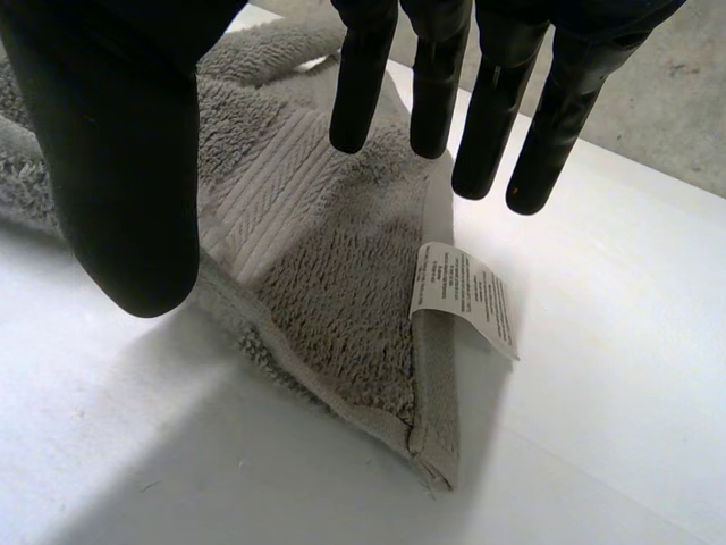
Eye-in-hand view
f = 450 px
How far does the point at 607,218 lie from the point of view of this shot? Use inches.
17.2 inches

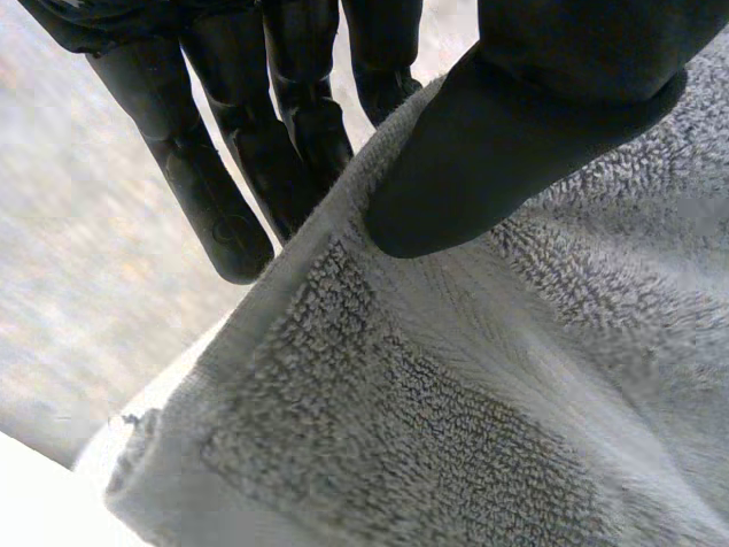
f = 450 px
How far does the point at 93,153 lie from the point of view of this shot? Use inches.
22.1 inches

